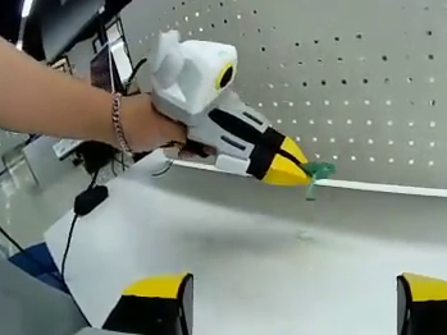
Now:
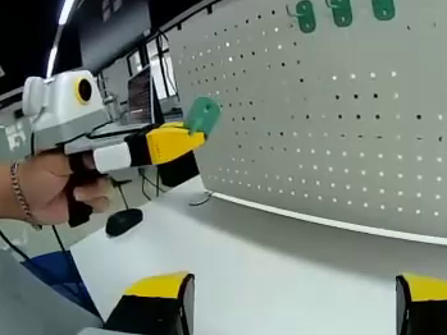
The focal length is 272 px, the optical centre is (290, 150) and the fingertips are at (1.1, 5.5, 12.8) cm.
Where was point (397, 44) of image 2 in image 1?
out of view
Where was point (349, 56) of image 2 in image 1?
[288, 7]
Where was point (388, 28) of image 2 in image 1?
out of view
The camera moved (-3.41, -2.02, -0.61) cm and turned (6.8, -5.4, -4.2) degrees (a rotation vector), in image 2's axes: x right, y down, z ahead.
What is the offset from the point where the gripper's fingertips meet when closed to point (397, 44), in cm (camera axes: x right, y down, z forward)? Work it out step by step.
In image 1: out of view, so can't triangulate
Estimated depth: about 27.0 cm
Right of the camera: about 12.0 cm
Down from the camera: about -11.9 cm
Offset = (right, down, depth) - fingertips = (12.0, -11.9, 27.0) - (1.1, 5.5, 12.8) = (10.9, -17.4, 14.2) cm
If I closed now, would that point be between the fingertips? no
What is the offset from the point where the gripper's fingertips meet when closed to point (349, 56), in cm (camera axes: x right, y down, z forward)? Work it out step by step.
In image 1: (288, 7)
Lens distortion: too large to triangulate
Estimated depth: about 31.0 cm
Right of the camera: about 7.1 cm
Down from the camera: about -11.4 cm
Offset = (right, down, depth) - fingertips = (7.1, -11.4, 31.0) - (1.1, 5.5, 12.8) = (6.0, -16.9, 18.2) cm
If I closed now, would that point be between the fingertips? no
